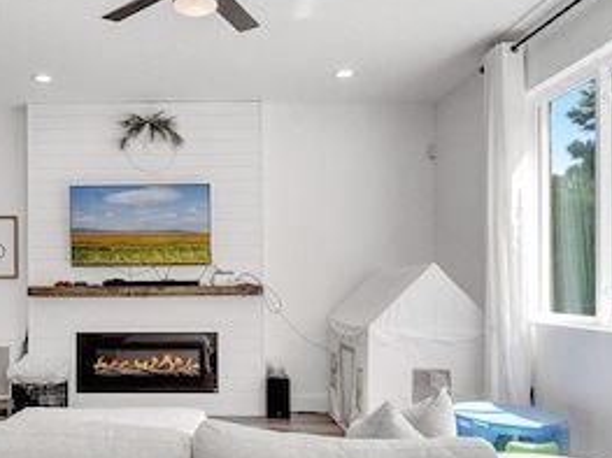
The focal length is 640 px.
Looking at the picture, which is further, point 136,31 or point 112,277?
point 112,277

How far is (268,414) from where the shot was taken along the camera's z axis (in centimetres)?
505

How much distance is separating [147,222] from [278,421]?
6.20 feet

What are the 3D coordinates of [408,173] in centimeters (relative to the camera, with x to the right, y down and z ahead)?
(81, -45, 569)

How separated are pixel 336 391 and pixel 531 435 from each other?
2.08 meters

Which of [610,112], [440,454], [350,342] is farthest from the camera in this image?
[350,342]

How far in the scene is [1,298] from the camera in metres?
5.11

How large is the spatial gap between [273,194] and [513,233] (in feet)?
6.80

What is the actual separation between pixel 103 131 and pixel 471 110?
282 cm

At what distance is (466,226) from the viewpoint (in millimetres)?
5016

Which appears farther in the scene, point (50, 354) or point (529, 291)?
point (50, 354)

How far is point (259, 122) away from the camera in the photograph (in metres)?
5.32

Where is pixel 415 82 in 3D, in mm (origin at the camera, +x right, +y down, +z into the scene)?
(766, -1075, 5118)

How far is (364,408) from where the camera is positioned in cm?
415

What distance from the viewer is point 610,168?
3.68m

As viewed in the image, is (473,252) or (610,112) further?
(473,252)

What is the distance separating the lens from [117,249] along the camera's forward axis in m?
5.04

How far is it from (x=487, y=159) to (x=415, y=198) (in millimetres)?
1386

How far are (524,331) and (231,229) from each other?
2345 mm

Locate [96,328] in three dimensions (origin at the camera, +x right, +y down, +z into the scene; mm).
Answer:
(-1720, 823, 4995)

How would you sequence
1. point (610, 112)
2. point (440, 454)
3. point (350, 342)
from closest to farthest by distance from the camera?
1. point (440, 454)
2. point (610, 112)
3. point (350, 342)

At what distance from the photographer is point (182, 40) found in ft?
12.9

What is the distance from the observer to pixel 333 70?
4.72 metres
